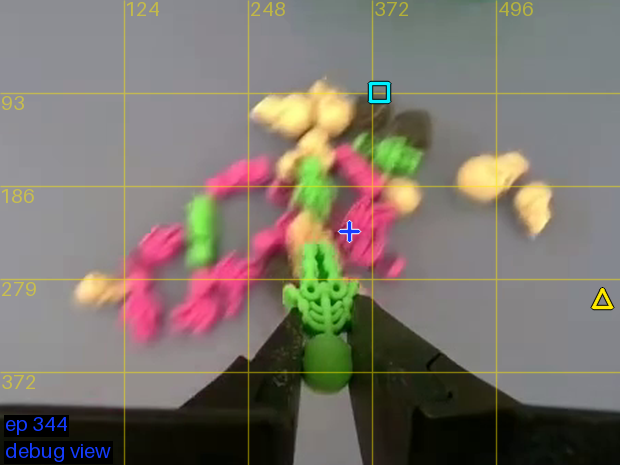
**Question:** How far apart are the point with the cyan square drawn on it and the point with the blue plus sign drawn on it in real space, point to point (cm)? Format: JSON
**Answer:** {"value_cm": 9.2}

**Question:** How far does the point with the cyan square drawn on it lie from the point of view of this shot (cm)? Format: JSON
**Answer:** {"value_cm": 26.4}

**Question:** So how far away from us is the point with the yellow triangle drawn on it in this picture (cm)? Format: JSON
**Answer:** {"value_cm": 21.4}

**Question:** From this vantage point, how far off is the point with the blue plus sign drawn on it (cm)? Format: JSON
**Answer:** {"value_cm": 22.3}

